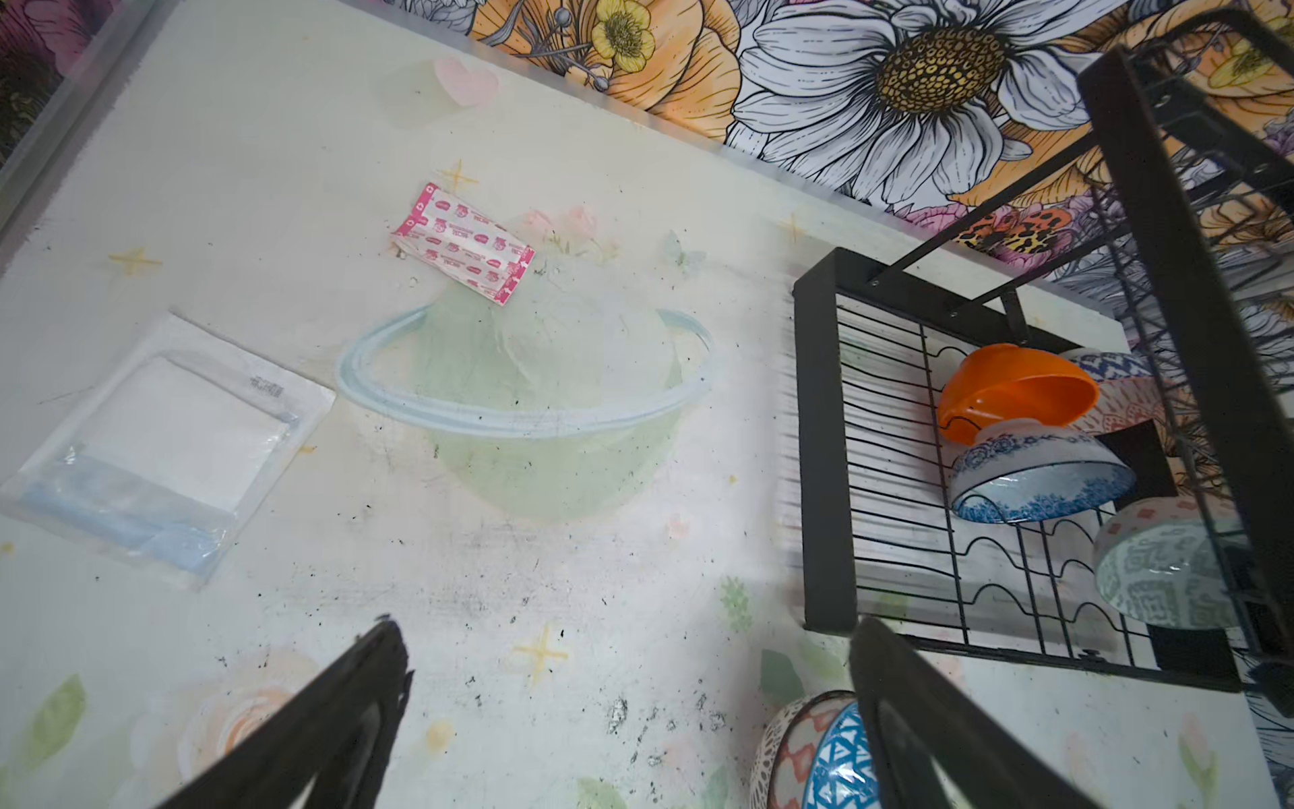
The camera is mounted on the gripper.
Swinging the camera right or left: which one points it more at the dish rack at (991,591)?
right
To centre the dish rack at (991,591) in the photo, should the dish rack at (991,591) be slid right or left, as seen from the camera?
left
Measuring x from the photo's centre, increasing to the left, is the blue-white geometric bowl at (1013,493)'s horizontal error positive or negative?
negative
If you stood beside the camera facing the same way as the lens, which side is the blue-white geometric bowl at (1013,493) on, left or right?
right
